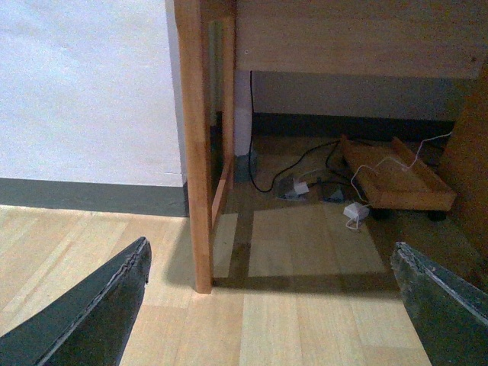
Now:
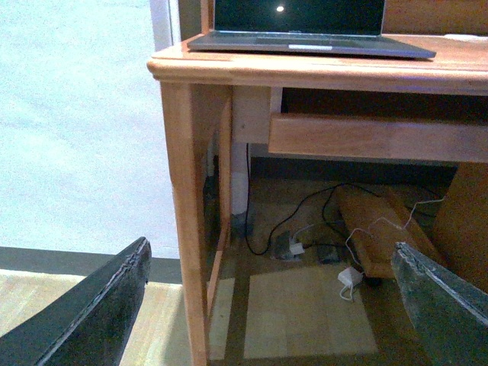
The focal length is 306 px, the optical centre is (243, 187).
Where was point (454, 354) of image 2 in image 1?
on the gripper
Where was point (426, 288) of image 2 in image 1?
on the gripper
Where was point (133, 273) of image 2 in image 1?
on the gripper
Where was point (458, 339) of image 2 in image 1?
on the gripper
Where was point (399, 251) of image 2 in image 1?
on the gripper
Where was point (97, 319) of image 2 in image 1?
on the gripper
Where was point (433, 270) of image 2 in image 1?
on the gripper
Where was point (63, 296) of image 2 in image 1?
on the gripper
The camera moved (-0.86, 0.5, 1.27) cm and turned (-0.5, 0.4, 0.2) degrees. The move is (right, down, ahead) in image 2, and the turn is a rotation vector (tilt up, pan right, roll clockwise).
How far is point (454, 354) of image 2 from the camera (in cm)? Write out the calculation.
Same point in image 1: it moves with the camera, so can't triangulate
Estimated depth: about 7.6 cm
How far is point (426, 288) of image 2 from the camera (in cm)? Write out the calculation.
Same point in image 1: it moves with the camera, so can't triangulate
Estimated depth: about 8.4 cm
